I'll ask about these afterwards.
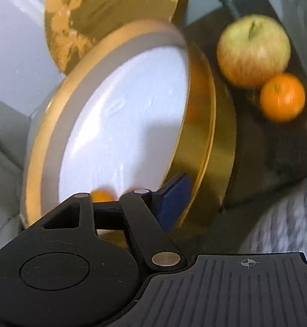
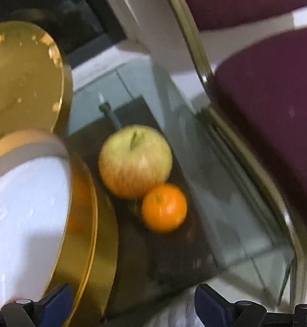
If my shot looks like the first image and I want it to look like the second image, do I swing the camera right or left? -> Right
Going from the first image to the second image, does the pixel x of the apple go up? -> No
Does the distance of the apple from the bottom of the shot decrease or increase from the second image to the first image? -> Increase
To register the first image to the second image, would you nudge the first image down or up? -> Down
